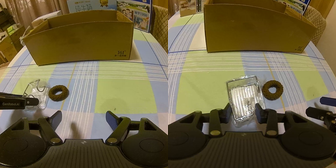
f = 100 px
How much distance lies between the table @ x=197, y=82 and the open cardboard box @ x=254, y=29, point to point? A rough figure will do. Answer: roughly 7 inches
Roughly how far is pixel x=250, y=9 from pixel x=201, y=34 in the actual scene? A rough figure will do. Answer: roughly 8 inches
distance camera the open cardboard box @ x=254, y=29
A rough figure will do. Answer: roughly 8 inches
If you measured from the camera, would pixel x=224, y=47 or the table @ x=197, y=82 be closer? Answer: the table @ x=197, y=82
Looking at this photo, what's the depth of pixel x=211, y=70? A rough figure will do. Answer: roughly 8 inches
